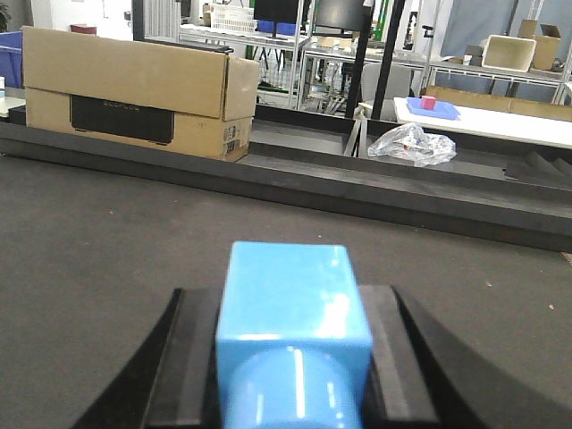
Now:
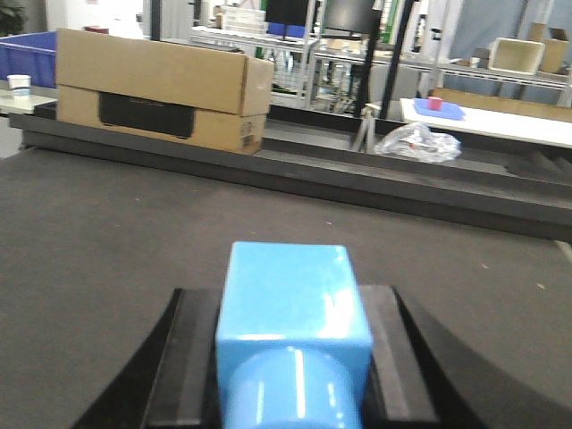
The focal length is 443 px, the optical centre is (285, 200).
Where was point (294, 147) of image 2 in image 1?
[282, 152]
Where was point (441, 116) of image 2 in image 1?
[436, 116]
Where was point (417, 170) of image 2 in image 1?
[413, 175]
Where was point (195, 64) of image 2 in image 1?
[173, 65]
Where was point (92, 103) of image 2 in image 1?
[63, 107]
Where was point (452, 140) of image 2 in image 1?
[447, 142]
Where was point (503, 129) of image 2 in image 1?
[499, 129]
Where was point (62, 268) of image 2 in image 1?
[19, 296]
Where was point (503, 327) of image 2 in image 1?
[511, 355]
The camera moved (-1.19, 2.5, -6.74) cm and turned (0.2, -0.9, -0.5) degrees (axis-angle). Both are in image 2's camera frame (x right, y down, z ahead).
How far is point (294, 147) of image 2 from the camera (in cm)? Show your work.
Same point in image 1: (282, 152)
Lens distortion: small
With the camera's turn undone = (282, 152) rotated by (-0.2, 0.9, 0.5) degrees = (289, 154)
Parallax in y = 154 − 147 = 7 px, too small to triangulate
Depth by eye ≈ 121.2 cm
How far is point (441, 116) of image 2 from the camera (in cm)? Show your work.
Same point in image 1: (436, 116)
Lens distortion: small
With the camera's turn undone = (436, 116) rotated by (-0.2, 0.9, 0.5) degrees = (444, 118)
Parallax in x = 444 − 441 = 3 px, too small to triangulate
Depth by eye ≈ 202.6 cm
